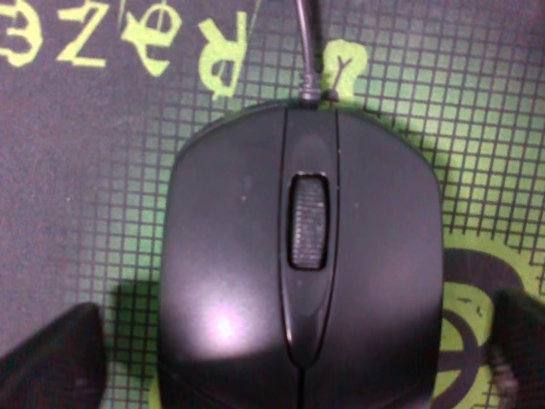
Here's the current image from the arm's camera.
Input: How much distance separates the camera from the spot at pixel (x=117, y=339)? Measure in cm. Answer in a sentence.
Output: The z-distance from the camera to the spot at pixel (x=117, y=339) is 13.3 cm.
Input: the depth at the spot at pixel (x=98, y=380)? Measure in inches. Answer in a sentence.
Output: Seen from the camera, the spot at pixel (x=98, y=380) lies at a depth of 4.6 in.
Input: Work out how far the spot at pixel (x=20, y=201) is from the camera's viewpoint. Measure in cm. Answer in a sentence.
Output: The range from the camera to the spot at pixel (x=20, y=201) is 12.6 cm.
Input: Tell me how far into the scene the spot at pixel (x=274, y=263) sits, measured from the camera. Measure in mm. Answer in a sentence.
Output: From where the picture was taken, the spot at pixel (x=274, y=263) is about 102 mm away.
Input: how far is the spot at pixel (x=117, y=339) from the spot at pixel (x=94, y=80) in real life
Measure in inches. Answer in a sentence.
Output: Measured point to point, the spot at pixel (x=94, y=80) and the spot at pixel (x=117, y=339) are 2.5 in apart.
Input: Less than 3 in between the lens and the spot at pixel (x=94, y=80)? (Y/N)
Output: N
